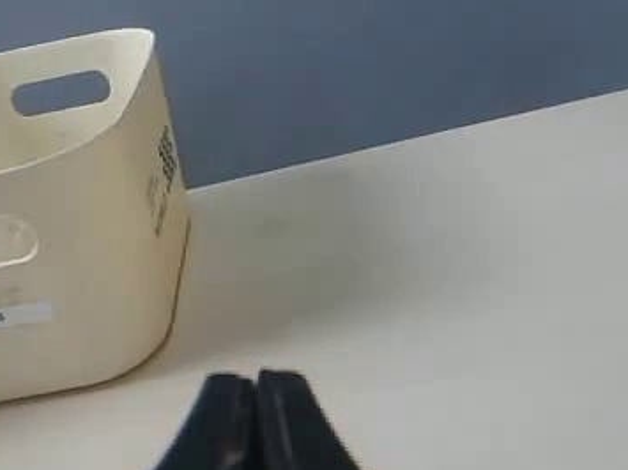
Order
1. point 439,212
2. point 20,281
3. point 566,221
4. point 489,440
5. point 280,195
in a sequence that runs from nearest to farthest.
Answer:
point 489,440, point 20,281, point 566,221, point 439,212, point 280,195

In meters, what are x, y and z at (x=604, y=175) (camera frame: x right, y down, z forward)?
(0.191, -0.040, 0.589)

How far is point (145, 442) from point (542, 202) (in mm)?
297

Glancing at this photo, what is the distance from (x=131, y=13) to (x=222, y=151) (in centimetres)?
18.2

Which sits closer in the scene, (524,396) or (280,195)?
(524,396)

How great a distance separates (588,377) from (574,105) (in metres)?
0.33

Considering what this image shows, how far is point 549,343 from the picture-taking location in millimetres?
451

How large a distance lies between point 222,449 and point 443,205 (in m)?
0.51

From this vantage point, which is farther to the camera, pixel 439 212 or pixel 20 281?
pixel 439 212

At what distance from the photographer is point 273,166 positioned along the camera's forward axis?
993 millimetres

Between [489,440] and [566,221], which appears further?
[566,221]

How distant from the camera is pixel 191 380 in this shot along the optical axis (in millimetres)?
478

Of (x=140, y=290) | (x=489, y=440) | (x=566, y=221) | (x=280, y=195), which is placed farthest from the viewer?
(x=280, y=195)

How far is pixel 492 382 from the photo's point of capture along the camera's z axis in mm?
432

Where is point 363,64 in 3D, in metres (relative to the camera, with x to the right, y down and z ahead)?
(0.054, -0.186, 0.948)

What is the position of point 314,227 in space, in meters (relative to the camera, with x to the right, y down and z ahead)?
(0.000, -0.006, 0.605)

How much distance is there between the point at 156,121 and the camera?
544 millimetres

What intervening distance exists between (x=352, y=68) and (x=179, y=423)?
58.3cm

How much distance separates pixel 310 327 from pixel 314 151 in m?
0.51

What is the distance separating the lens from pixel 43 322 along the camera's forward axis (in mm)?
456

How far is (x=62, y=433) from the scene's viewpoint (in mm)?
458

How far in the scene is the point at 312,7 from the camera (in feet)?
2.99

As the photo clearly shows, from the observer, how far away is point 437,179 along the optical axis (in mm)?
633
